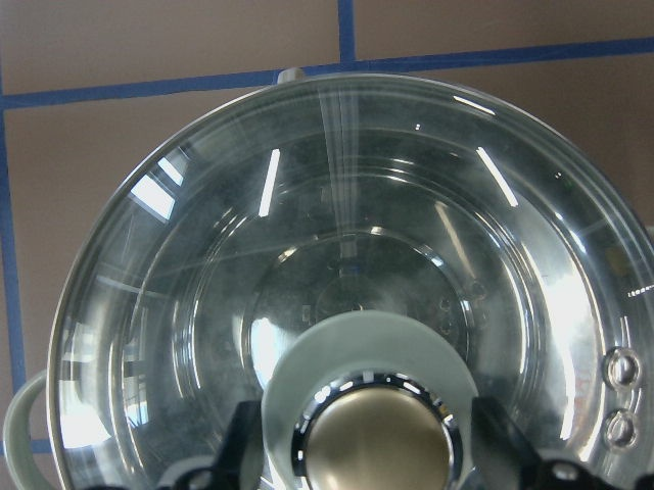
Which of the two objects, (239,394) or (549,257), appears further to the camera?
(239,394)

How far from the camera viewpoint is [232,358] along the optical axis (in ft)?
0.788

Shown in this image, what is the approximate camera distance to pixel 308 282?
24.3cm

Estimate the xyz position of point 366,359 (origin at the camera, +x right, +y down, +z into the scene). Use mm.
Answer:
(11, 38, 152)

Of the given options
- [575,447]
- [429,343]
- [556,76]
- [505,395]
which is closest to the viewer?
[429,343]

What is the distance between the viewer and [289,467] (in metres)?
0.142

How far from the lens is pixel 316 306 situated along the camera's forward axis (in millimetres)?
244

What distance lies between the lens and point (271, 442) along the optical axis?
0.146 m

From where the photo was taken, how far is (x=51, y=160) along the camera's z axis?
32.0 centimetres

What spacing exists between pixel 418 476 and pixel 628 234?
0.117 metres

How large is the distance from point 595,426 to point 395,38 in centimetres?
24.9

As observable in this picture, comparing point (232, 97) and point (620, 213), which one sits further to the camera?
point (232, 97)

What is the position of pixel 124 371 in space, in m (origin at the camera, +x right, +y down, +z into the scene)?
(-0.089, 0.055, 0.200)

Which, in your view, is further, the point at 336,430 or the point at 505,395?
the point at 505,395

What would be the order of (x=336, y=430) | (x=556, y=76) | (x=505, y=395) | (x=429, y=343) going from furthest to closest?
(x=556, y=76), (x=505, y=395), (x=429, y=343), (x=336, y=430)

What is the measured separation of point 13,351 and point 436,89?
12.79 inches

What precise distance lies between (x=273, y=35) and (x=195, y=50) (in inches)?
2.09

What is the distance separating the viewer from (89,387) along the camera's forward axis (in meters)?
0.187

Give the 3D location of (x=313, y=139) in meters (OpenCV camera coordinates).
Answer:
(-0.009, -0.045, 0.207)

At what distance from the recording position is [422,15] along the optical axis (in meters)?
0.308

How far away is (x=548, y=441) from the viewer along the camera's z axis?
20.7 centimetres

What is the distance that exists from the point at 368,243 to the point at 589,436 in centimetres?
12.7

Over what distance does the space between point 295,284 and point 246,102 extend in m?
0.096
